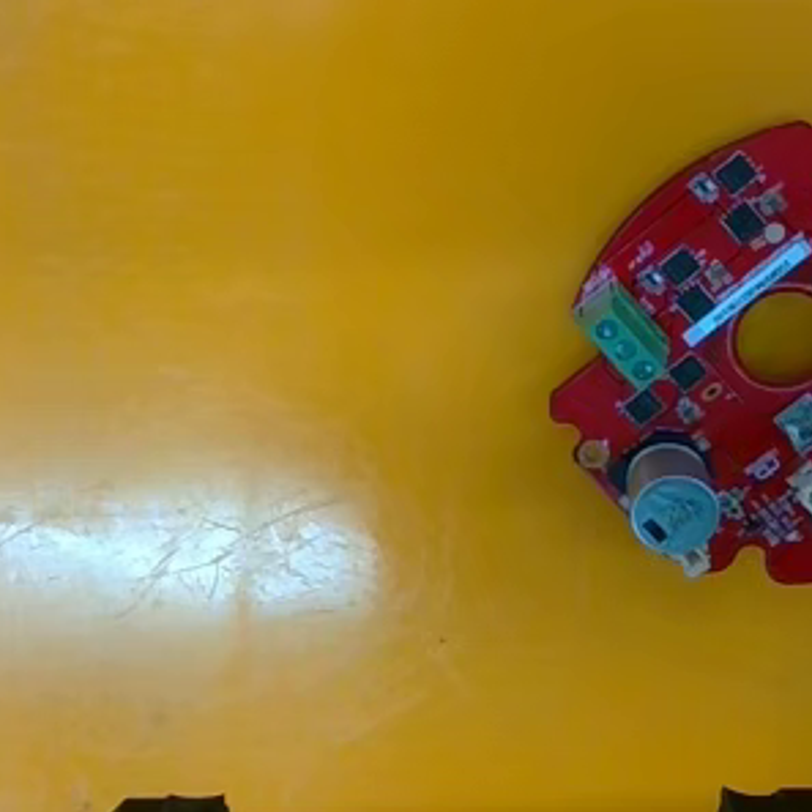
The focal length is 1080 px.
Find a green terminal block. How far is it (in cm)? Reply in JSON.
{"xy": [632, 343], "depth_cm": 19.5}
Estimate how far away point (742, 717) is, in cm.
25.1
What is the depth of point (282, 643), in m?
0.232
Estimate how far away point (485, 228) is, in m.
0.194
